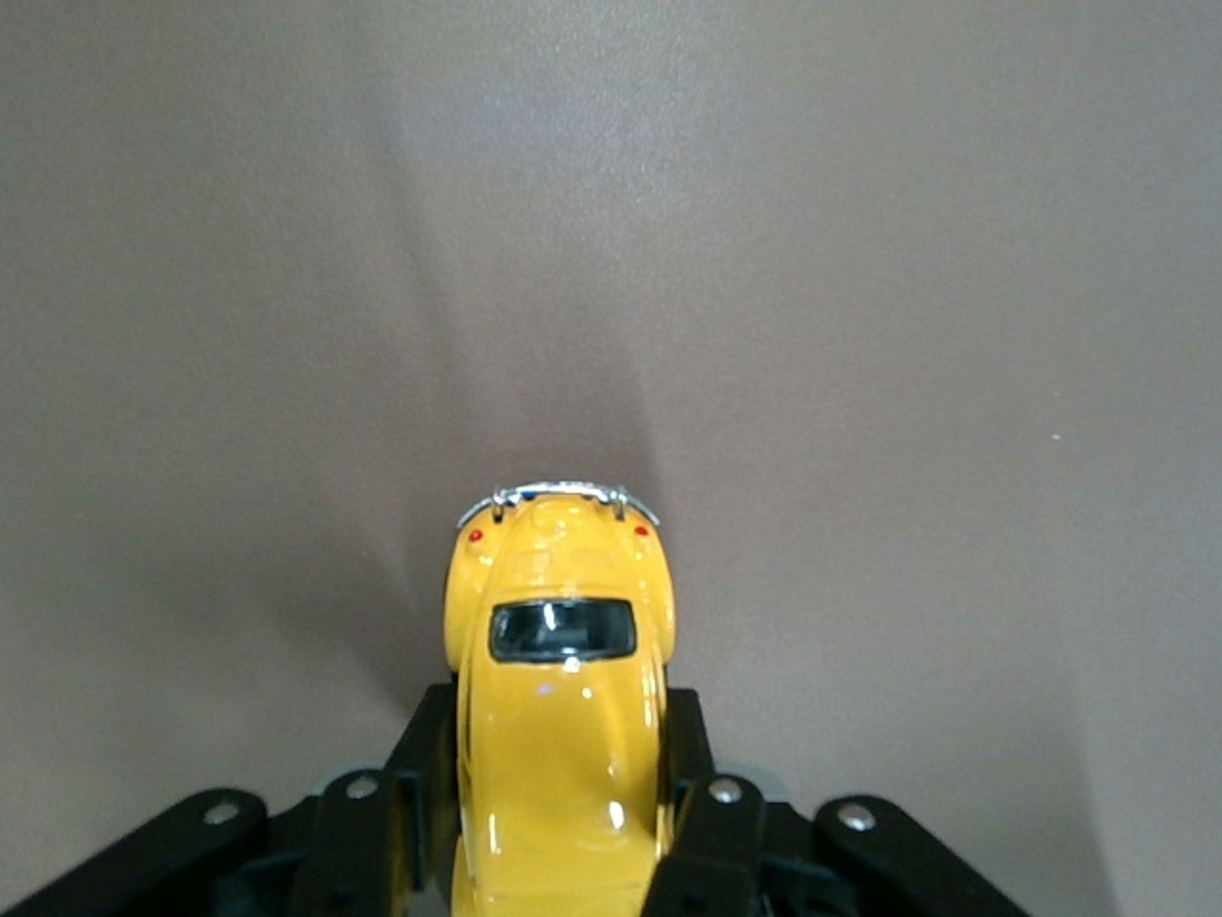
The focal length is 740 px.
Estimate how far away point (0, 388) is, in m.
0.144
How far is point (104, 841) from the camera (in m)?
0.155
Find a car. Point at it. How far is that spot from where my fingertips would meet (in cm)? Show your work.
Where the fingertips would meet: at (567, 730), depth ≈ 16.4 cm
Car: at (558, 583), depth ≈ 13.8 cm
Ahead = object depth - fingertip depth = 13.8 - 16.4 = -2.6 cm
Right of the fingertips ≈ 0.0 cm
Down from the fingertips ≈ -3.7 cm
Total distance = sqrt(ahead^2 + right^2 + down^2) = sqrt((-2.6)^2 + 0.0^2 + (-3.7)^2) = 4.5 cm
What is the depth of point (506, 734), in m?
0.131
